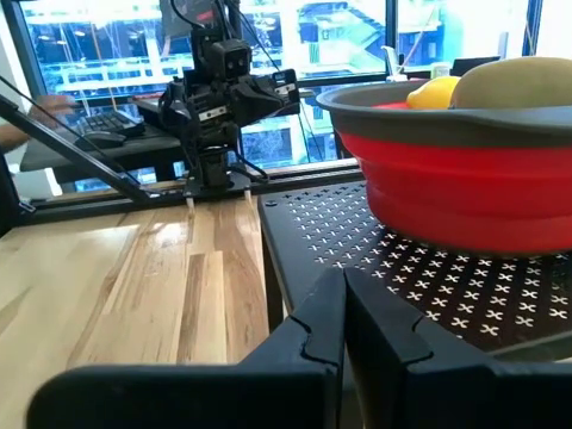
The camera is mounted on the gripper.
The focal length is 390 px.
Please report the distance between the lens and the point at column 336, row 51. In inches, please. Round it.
Close to 153 inches.
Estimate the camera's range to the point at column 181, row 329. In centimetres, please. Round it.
It's about 39 centimetres away.
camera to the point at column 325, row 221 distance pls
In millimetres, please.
The camera is 262 millimetres from the point at column 325, row 221.
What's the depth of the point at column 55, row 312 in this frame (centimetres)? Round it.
Close to 43 centimetres.
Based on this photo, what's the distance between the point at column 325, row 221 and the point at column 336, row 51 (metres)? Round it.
Close to 4.01 metres.
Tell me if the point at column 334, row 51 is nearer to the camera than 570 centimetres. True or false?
True
